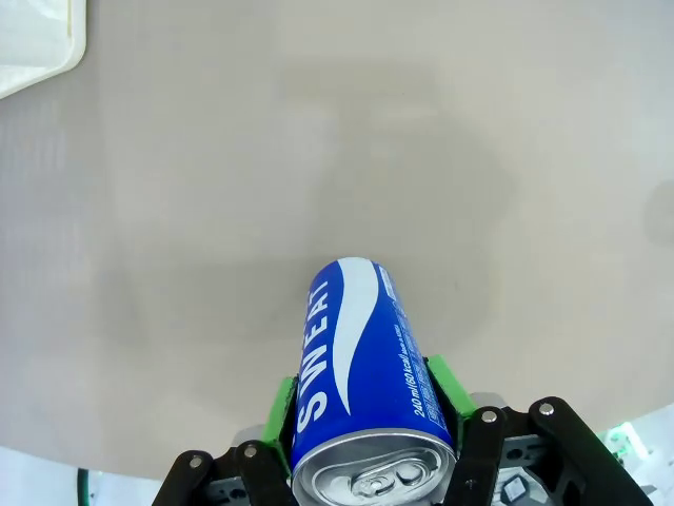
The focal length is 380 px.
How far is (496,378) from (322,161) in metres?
0.194

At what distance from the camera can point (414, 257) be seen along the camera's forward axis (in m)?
0.217

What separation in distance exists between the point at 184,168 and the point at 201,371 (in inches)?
5.38

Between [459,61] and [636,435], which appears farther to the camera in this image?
[636,435]

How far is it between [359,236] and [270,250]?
0.051 metres

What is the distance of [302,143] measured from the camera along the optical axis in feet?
0.630

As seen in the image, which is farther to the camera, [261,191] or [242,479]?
[261,191]

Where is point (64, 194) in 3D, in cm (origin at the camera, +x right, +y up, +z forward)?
(-17.3, 4.1, 19.5)

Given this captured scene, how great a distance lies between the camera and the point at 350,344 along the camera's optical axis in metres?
0.140

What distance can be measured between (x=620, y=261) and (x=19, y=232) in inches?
16.99

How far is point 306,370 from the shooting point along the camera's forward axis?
13.7 centimetres

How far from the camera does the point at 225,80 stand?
0.585 feet

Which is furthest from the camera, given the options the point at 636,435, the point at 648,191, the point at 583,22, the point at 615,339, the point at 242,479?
the point at 636,435

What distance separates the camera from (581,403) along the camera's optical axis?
271 mm

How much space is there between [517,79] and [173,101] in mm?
189

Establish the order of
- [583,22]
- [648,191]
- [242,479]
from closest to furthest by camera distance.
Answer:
[242,479] → [583,22] → [648,191]

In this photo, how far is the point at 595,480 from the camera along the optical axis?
70 mm

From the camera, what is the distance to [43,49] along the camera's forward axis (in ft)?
0.438

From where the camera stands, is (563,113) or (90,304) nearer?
(563,113)

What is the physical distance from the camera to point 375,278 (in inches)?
7.40

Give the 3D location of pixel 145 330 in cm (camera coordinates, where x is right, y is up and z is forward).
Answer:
(-12.9, -4.8, 23.1)

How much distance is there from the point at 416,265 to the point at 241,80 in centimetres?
14.1

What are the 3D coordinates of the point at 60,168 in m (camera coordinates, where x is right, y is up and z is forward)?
(-0.174, 0.057, 0.189)
